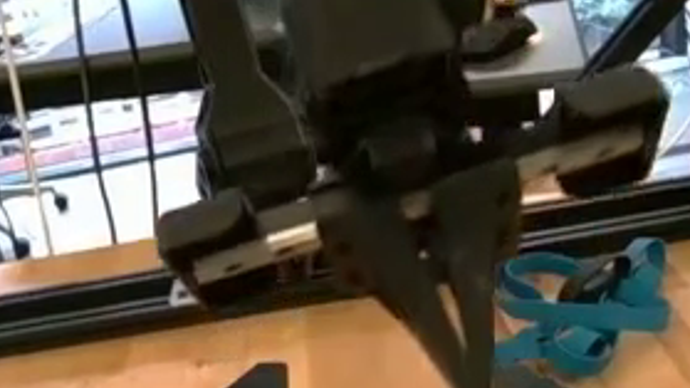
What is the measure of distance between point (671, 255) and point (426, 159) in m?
0.415

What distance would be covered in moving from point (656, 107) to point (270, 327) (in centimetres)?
39.5

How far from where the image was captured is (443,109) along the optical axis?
280mm

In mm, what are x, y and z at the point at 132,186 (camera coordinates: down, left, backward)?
(-23, 751, -2810)

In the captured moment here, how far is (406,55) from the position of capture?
10.01 inches

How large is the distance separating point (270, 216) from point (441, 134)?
0.067 m

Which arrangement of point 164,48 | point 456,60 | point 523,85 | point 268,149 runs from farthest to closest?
point 164,48, point 523,85, point 268,149, point 456,60

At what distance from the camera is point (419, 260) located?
0.877 ft

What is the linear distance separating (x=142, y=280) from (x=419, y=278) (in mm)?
461

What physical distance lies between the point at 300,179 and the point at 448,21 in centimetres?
32.7

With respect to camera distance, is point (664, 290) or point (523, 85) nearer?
point (664, 290)

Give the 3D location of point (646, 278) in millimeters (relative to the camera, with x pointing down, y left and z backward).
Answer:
(59, -208, -555)

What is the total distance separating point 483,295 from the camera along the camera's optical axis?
25.8cm

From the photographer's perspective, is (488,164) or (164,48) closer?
(488,164)

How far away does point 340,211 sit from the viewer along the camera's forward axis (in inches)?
10.89

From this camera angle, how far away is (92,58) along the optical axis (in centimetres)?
91.2

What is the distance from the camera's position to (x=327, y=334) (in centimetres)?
59.2

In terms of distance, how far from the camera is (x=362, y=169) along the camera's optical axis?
0.274 m

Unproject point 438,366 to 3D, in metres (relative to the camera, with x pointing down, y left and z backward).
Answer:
(0.057, -0.030, -0.258)

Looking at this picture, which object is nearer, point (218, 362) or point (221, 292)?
point (221, 292)

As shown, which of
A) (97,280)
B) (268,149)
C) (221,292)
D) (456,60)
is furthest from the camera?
(97,280)

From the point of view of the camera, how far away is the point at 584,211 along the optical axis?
666 mm
